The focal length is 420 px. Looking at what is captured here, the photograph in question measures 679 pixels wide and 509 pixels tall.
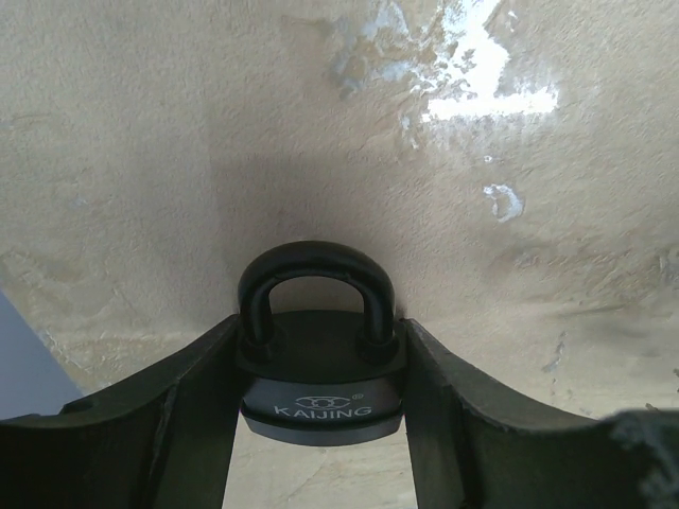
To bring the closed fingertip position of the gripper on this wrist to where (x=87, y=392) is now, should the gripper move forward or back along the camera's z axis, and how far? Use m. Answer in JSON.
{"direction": "forward", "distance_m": 0.023}

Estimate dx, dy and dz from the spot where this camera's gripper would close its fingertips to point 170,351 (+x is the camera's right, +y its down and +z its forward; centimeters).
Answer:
(-5.9, 1.2, 1.0)

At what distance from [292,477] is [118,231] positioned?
16.4cm

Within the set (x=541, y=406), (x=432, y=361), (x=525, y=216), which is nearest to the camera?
(x=541, y=406)

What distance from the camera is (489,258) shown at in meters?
0.14

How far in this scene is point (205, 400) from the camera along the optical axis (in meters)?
0.10

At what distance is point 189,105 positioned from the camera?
10.4cm

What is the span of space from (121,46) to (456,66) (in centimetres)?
7.9

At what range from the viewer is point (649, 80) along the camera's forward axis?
10.4 centimetres

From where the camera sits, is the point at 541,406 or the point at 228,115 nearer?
the point at 541,406

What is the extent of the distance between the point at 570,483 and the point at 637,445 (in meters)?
0.01

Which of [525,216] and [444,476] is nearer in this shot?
[444,476]

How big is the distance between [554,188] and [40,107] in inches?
5.52

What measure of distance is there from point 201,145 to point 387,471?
0.19 meters

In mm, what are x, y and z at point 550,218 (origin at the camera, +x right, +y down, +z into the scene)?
(63, -12, 128)

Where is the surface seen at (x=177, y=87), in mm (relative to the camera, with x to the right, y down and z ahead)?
(-41, -42, 101)

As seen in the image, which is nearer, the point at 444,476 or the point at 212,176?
the point at 444,476

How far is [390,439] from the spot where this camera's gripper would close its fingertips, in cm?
8.7

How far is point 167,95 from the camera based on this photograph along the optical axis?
0.335 feet

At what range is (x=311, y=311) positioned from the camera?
13.6 cm

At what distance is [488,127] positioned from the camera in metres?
0.11

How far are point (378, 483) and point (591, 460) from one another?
8.47 inches

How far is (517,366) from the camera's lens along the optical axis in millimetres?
171

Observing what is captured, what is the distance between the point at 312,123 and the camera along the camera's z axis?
0.353 ft

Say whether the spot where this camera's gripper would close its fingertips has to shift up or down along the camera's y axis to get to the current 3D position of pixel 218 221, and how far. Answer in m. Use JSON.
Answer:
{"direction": "up", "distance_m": 0.035}

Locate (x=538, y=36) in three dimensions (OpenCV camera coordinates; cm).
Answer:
(4.5, -5.2, 9.7)

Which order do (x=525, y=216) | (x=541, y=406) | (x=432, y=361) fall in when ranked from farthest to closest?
(x=525, y=216), (x=432, y=361), (x=541, y=406)
